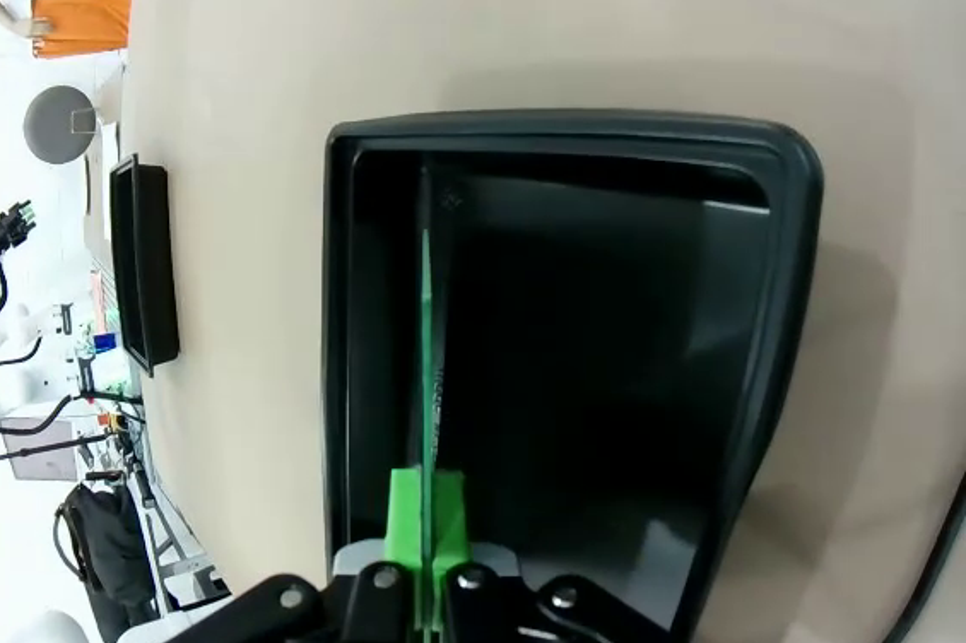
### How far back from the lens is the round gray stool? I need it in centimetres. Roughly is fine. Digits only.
158

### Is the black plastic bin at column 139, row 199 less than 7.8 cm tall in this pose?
yes

